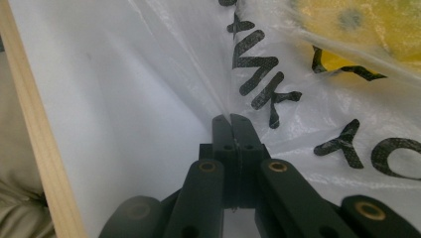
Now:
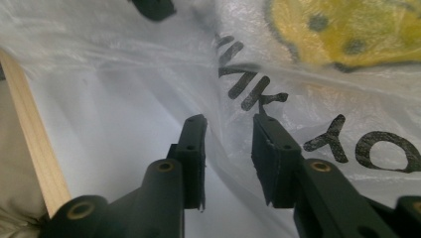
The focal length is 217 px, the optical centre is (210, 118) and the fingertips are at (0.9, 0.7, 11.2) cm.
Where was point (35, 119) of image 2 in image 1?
[34, 96]
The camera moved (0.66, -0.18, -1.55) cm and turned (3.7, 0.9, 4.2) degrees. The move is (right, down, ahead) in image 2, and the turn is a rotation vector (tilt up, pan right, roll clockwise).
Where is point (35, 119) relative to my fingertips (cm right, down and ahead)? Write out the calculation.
Same point in image 1: (34, 96)
Lens distortion: small
Without the rotation = (34, 96) rotated by (-3.7, -0.9, -4.2) degrees = (28, 123)
Shift in x = 28 - 35 = -7 px, too small to triangulate
Depth by eye: about 15.1 cm
Right of the camera = (x - centre x) * depth / focal length = (35 - 210) * 15.1 / 217 = -12.2 cm
Down from the camera = (y - centre y) * depth / focal length = (119 - 118) * 15.1 / 217 = 0.1 cm
From the fingertips = (right, down, depth) - fingertips = (-12.2, 0.1, 15.1) - (0.9, 0.7, 11.2) = (-13.1, -0.6, 3.9) cm
Between the fingers? no
